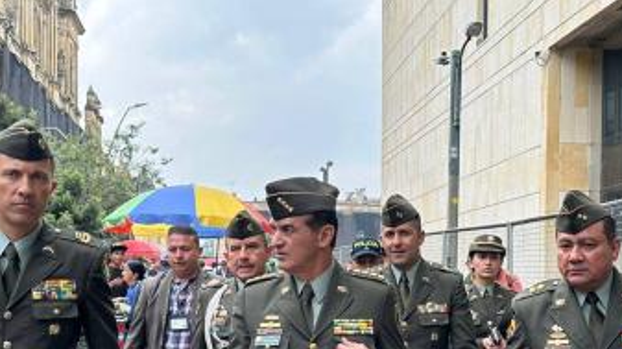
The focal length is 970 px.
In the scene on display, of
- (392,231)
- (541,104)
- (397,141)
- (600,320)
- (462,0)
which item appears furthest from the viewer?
(397,141)

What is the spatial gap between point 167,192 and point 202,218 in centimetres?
98

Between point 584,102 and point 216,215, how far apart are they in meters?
10.4

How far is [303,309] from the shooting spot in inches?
154

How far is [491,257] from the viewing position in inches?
285

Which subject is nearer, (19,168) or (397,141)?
(19,168)

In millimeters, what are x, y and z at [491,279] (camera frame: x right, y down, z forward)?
(1383, 805, 7353)

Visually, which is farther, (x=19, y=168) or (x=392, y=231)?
(x=392, y=231)

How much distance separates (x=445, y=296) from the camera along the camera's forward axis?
20.0 feet

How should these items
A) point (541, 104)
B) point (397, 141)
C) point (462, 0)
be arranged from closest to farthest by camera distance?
point (541, 104) < point (462, 0) < point (397, 141)

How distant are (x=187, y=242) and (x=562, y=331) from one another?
3.60 m

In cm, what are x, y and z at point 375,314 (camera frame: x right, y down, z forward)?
(26, 57, 393)

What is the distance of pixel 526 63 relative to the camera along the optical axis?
22.4 m

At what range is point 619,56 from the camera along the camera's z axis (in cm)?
2003

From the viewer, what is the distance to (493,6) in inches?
1010

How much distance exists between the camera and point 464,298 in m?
6.15

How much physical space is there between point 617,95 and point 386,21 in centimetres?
2672

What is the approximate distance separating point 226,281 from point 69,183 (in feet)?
108

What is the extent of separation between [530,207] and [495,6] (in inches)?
256

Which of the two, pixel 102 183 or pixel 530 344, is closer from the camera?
pixel 530 344

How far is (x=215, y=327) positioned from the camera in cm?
551

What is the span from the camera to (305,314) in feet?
12.8

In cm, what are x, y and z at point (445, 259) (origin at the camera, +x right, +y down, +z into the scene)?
(186, 117, 1335)
